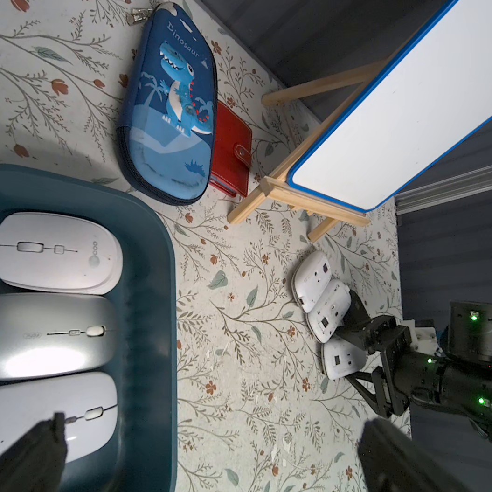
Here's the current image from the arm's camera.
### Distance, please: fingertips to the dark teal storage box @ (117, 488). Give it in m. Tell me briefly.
Roughly 0.228 m.

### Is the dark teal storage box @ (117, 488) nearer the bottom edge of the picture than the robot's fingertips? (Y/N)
Y.

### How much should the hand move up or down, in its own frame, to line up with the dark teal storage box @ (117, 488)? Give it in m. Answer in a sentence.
Move 0.194 m down.

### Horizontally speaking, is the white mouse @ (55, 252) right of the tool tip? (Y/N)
N

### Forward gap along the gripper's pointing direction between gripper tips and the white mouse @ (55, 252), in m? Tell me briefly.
0.150 m.

